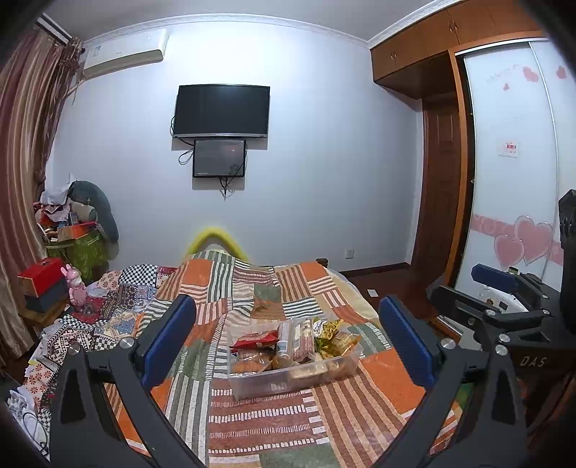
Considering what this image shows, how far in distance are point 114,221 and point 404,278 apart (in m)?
2.841

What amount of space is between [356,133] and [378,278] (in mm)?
1473

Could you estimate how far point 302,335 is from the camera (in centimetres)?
41.4

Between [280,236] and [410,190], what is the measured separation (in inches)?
60.58

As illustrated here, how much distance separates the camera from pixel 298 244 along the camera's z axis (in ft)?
6.415

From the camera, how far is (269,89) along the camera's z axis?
1485mm

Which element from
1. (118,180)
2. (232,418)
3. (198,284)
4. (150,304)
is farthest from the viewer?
(118,180)

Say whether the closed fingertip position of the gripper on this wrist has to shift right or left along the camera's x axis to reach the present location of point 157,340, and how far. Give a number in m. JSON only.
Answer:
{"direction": "left", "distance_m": 0.051}

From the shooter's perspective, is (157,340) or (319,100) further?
(319,100)

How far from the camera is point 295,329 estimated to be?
1.442 feet

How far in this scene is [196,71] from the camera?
1332mm

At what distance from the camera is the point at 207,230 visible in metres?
1.686

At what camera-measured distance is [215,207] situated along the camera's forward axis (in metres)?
1.672

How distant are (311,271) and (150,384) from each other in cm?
94.1

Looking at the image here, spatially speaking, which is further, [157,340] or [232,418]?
[232,418]

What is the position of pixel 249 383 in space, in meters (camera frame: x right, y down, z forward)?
(-0.069, 0.262, 0.317)

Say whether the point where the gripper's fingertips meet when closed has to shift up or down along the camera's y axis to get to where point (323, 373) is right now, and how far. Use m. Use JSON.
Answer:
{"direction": "down", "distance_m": 0.234}

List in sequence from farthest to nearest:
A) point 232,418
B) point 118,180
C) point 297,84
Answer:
point 297,84, point 118,180, point 232,418

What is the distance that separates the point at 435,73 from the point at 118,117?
271.3 centimetres

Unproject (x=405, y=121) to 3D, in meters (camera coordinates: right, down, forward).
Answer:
(1.283, -1.218, 1.963)

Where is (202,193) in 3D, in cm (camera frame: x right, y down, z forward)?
(-66.9, -30.9, 161.7)

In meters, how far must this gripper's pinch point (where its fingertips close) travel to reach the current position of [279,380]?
0.305

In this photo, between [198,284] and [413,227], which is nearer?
[198,284]

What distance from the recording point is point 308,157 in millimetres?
1781

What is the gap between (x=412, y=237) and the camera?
2289mm

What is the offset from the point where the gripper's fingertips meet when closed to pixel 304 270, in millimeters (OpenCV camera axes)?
(71, 135, 865)

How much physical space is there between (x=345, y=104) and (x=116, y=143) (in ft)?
6.674
